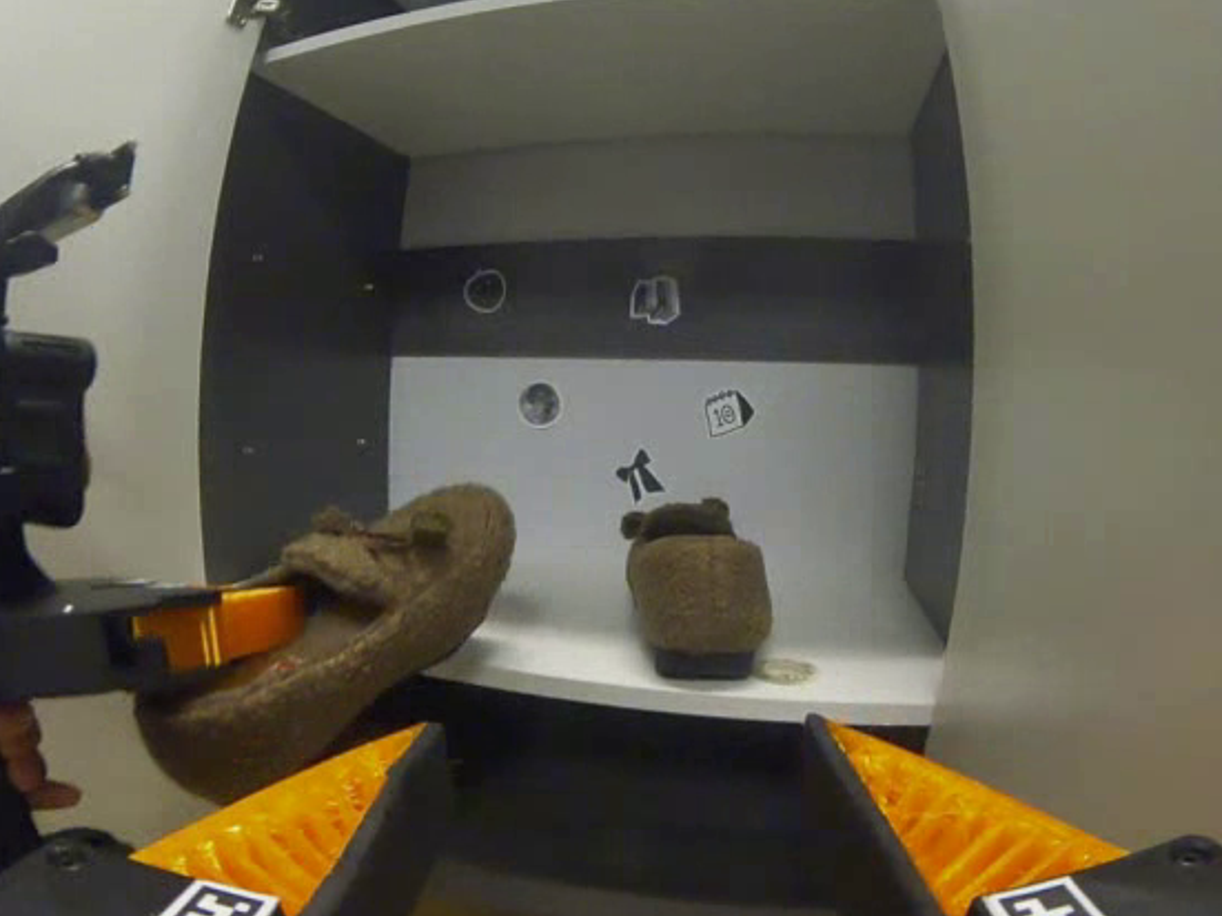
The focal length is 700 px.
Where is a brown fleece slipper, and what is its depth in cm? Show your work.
Position in the image: (697, 579)
Endpoints: (636, 603), (767, 579)
Apparent span = sqrt((767 - 636)^2 + (603 - 579)^2) = 133 px
Physical span ≈ 7.4 cm
Depth = focal length * physical span / apparent span = 700 * 7.4 / 133 = 38.9 cm
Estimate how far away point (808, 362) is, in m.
0.588
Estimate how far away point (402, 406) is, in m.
0.679
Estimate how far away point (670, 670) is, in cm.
36.1
